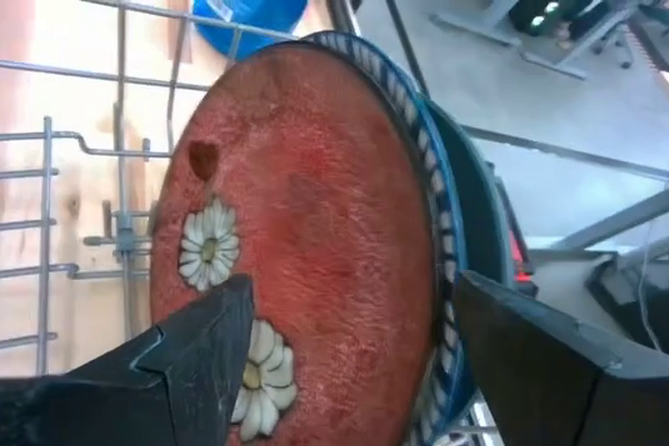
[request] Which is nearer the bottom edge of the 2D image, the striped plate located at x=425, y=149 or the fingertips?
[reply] the fingertips
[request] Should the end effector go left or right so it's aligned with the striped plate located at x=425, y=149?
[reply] right
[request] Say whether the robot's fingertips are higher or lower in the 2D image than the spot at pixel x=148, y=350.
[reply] higher
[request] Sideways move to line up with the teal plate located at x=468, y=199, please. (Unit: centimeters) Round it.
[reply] right 4 cm
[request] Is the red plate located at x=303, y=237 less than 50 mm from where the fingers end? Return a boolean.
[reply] false
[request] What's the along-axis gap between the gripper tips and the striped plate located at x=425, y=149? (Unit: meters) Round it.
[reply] 0.04 m
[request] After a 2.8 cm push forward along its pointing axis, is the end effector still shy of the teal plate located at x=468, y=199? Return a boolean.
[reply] true
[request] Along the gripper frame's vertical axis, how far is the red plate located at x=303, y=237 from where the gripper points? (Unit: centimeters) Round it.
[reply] down 2 cm
